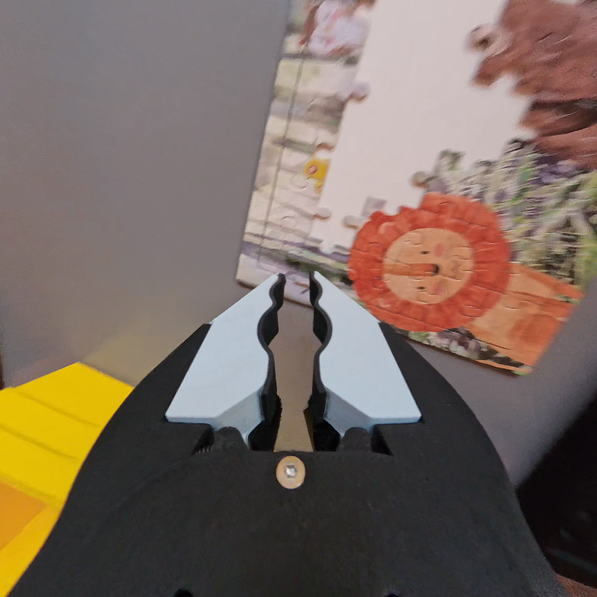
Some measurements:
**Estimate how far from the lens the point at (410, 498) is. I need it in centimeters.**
Close to 4.7 cm.

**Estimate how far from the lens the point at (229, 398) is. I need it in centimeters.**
Close to 6.9 cm.

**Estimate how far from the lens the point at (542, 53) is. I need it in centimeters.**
Close to 12.6 cm.

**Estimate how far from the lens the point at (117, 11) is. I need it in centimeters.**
Close to 15.6 cm.

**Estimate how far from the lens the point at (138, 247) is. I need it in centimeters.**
Close to 20.2 cm.

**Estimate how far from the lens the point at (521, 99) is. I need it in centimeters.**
Close to 13.2 cm.

